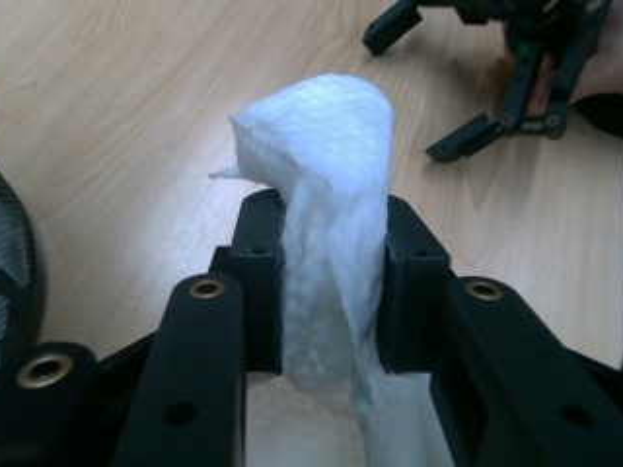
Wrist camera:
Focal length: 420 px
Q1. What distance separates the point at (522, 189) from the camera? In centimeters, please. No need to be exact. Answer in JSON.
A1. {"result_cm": 28}

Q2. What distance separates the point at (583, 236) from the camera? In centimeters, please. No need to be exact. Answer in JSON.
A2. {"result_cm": 27}

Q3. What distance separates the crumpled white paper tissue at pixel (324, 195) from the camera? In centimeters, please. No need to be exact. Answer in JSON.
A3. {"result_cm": 9}

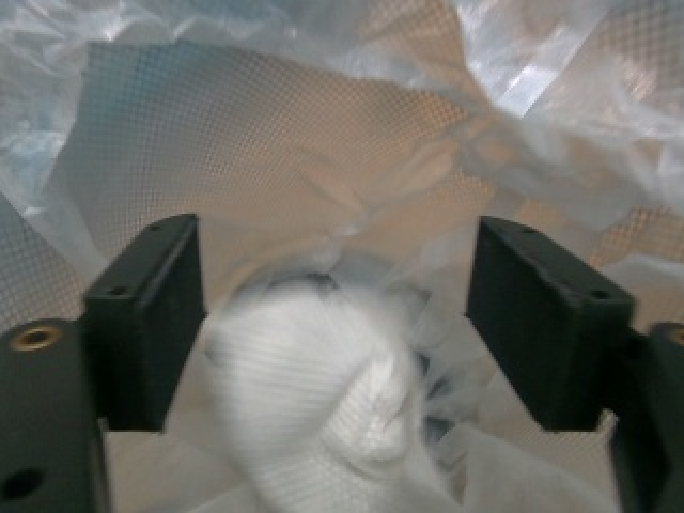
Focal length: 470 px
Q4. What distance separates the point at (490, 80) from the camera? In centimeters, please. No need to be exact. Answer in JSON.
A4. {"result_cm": 15}

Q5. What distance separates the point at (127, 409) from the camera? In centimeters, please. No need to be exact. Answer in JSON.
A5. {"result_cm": 8}

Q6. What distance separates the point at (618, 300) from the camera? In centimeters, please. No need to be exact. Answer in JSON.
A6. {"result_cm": 8}

